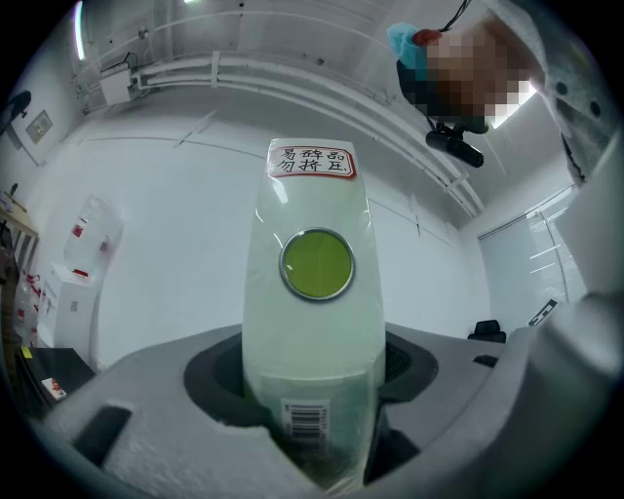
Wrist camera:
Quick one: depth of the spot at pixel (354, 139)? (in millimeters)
Roughly 1265 millimeters from the viewpoint.
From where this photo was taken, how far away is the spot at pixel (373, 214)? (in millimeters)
Its depth is about 1204 millimeters.
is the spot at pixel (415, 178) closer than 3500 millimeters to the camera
yes
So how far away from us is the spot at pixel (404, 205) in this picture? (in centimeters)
Somewhere near 148.9 centimeters.
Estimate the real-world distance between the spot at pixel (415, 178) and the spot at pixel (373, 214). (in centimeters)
roughly 107.1 centimeters
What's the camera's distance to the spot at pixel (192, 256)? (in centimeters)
Looks like 67.1 centimeters.
